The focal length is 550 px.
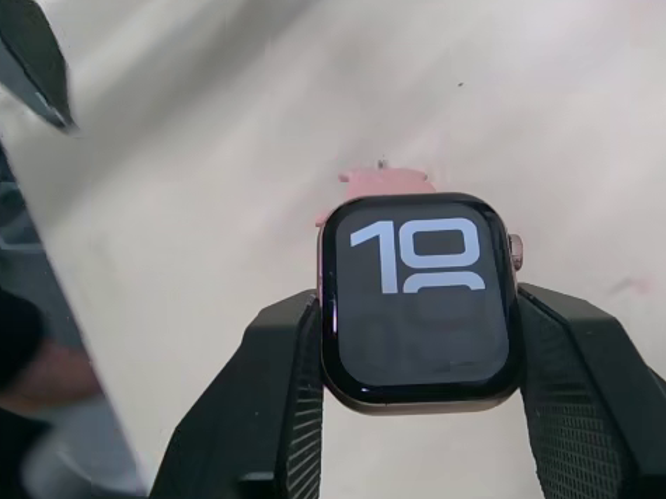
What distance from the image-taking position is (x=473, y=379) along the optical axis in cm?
8.7

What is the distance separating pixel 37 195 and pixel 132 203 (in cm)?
7.3

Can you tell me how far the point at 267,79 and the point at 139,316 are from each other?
0.12m

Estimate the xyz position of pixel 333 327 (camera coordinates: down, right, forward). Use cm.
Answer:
(1.3, 0.0, 9.2)

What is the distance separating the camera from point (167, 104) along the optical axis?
285 millimetres

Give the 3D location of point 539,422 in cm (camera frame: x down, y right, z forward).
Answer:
(2.7, 3.3, 8.6)

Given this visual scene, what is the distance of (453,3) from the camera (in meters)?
0.23

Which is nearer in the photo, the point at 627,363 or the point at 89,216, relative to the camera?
the point at 627,363

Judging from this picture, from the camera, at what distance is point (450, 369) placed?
0.09 m

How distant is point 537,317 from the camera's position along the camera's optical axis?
0.281 feet

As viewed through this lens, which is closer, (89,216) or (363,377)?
(363,377)

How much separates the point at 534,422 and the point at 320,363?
0.04 meters

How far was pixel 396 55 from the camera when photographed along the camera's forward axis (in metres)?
0.23

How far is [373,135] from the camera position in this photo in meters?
0.22

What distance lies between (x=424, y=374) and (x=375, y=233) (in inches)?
1.06

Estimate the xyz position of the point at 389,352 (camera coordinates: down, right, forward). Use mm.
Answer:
(17, 9, 90)

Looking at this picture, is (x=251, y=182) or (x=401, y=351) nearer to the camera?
(x=401, y=351)

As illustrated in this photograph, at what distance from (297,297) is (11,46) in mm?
104

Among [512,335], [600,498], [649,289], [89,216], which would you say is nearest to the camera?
[600,498]

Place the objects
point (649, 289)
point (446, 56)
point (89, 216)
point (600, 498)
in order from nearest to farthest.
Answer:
point (600, 498), point (649, 289), point (446, 56), point (89, 216)

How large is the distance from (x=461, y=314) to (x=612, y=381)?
0.03 m

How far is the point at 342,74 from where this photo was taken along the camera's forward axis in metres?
0.24

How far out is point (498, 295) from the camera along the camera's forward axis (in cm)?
9.2
